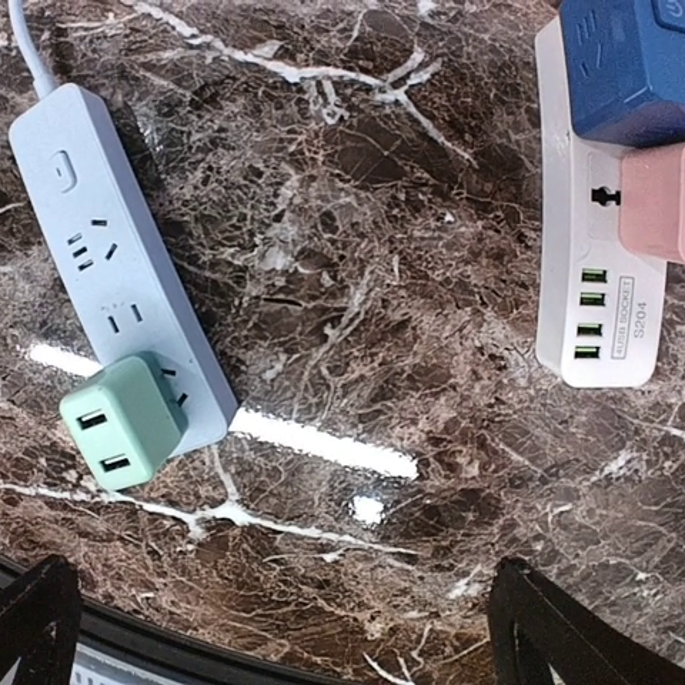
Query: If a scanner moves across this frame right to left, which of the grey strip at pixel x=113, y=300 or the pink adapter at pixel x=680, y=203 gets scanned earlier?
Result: The pink adapter
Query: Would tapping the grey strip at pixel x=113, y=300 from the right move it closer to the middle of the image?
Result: No
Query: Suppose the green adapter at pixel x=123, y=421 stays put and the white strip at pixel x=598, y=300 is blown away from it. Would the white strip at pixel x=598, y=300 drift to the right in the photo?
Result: Yes
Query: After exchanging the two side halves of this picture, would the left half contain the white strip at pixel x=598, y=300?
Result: Yes
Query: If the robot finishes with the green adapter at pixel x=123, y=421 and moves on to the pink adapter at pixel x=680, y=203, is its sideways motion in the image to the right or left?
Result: Right
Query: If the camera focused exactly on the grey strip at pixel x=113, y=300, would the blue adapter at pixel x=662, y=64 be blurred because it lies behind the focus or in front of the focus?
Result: In front of the focus
